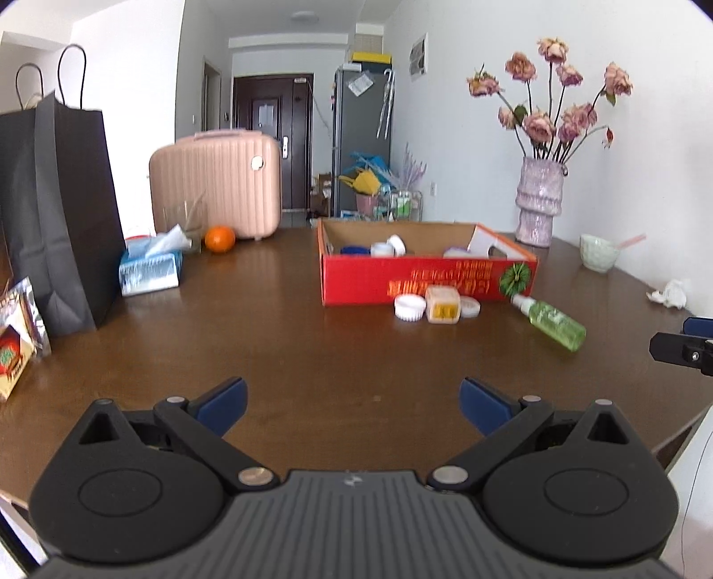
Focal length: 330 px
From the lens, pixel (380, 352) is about 35 cm away.
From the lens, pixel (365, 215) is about 292 cm away.
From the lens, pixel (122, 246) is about 50 cm away.
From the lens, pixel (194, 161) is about 60 cm away.
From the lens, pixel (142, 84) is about 198 cm away.
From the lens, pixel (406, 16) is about 216 cm away.
